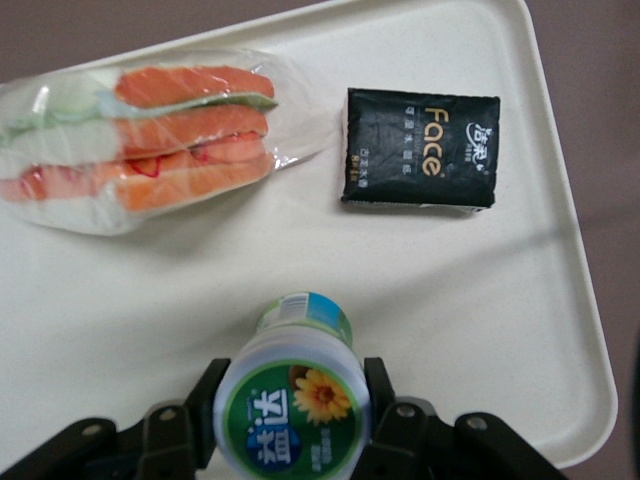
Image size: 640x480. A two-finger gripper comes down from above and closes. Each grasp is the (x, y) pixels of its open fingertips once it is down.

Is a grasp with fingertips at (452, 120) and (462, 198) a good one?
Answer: No

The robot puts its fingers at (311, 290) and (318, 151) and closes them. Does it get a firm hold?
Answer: No

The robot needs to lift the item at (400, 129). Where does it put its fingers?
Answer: [[408, 229], [413, 83]]

